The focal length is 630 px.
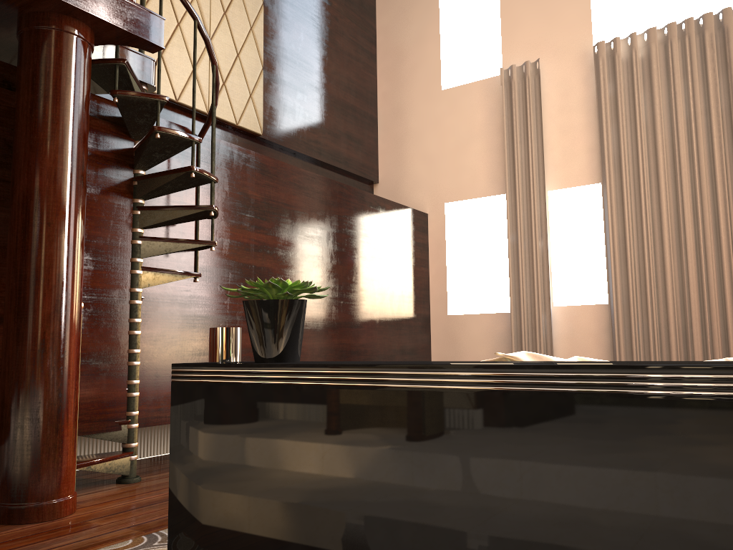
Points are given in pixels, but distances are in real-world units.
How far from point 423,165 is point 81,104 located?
417cm

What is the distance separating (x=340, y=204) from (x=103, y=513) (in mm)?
3095

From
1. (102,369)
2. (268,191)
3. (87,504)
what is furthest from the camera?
(268,191)

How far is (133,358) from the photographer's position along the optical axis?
345 centimetres

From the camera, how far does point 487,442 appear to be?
1091mm

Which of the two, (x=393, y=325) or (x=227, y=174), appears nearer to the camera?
(x=227, y=174)

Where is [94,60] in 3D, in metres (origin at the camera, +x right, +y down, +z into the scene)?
(-1.38, -1.09, 3.22)

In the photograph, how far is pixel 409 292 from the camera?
20.0 feet

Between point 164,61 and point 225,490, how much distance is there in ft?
12.7

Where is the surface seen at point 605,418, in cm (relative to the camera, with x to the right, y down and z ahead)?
(37, 22, 99)

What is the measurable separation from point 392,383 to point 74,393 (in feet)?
6.86

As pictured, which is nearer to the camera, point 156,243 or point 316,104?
point 156,243

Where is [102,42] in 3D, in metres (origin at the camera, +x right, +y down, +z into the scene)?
(-1.30, -1.14, 3.12)

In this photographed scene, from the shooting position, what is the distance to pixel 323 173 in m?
6.18

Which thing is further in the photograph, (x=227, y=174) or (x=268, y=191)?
(x=268, y=191)

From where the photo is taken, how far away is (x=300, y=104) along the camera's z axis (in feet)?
19.2

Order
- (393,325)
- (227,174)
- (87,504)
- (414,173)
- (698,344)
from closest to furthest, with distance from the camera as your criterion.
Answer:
(87,504), (227,174), (698,344), (393,325), (414,173)

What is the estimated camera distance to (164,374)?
364 cm

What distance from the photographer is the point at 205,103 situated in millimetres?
4824

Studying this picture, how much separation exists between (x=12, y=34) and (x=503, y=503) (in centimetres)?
315

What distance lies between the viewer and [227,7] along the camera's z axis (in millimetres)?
5106

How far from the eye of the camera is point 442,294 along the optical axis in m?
6.35

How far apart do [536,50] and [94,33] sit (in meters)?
4.29
